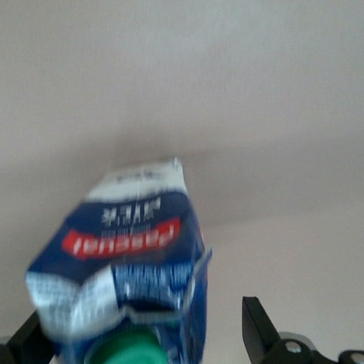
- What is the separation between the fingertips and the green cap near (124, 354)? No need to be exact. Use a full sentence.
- The Euclidean distance from the gripper fingertips to the green cap near (124, 354) is 2in.
